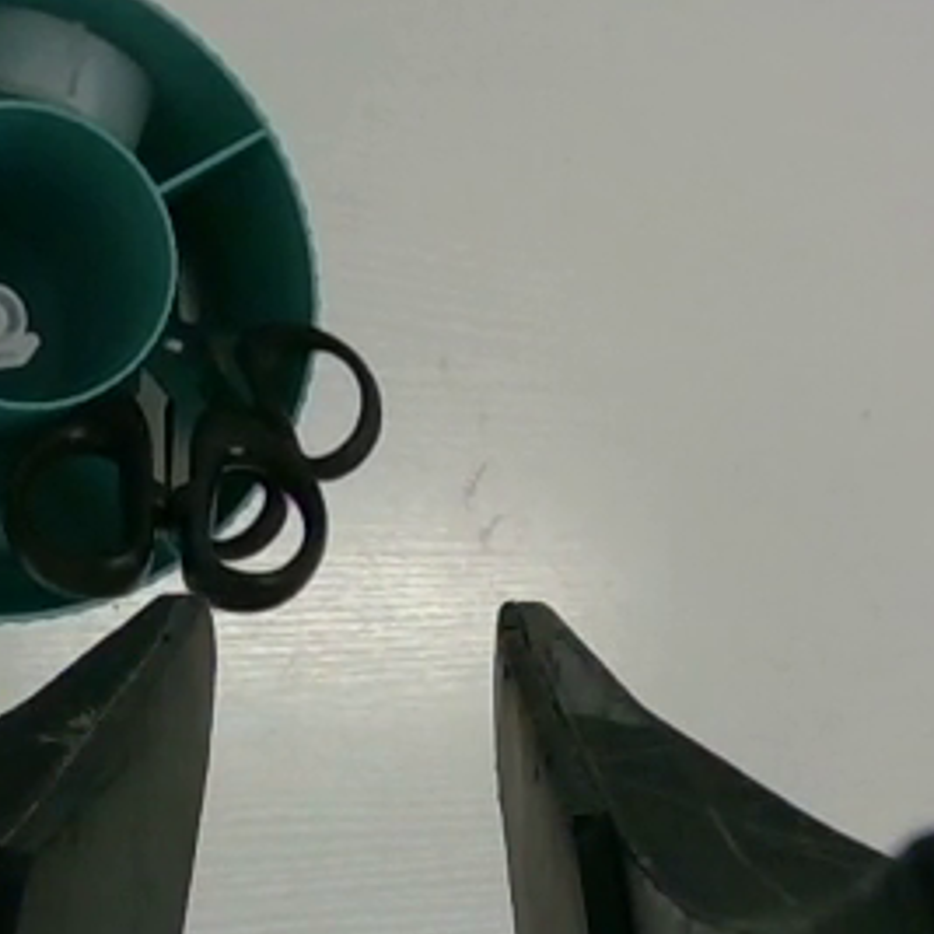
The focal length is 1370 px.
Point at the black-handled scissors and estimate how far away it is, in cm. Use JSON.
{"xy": [246, 449], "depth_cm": 29.8}
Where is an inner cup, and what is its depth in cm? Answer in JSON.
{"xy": [8, 194], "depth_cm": 31.8}
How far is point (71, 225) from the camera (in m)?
0.313
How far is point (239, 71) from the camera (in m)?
0.424
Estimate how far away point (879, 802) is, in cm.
52.2
